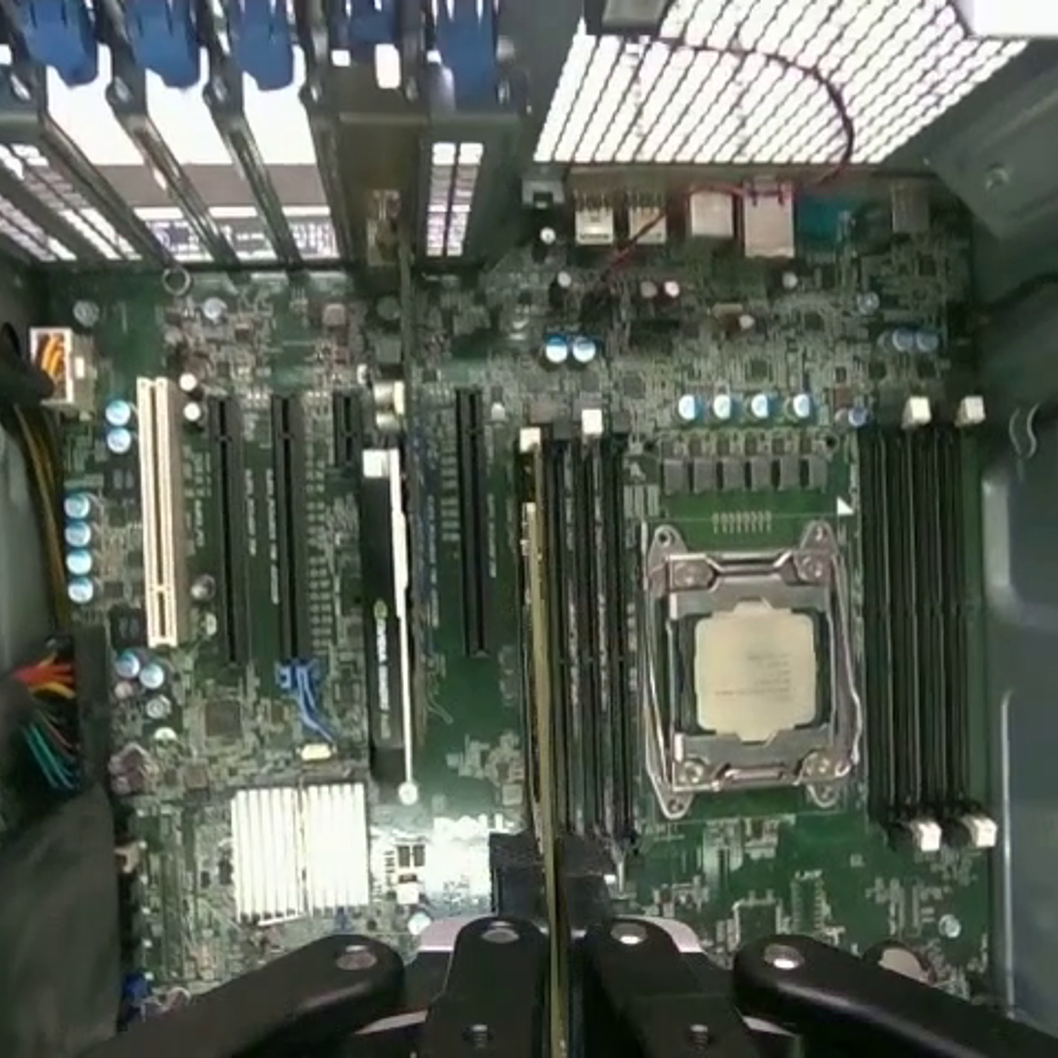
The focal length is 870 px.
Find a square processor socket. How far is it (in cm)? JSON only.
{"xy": [748, 693], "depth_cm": 30.2}
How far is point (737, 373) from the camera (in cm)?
30.8
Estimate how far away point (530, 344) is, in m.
0.301
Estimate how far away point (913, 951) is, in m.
0.315
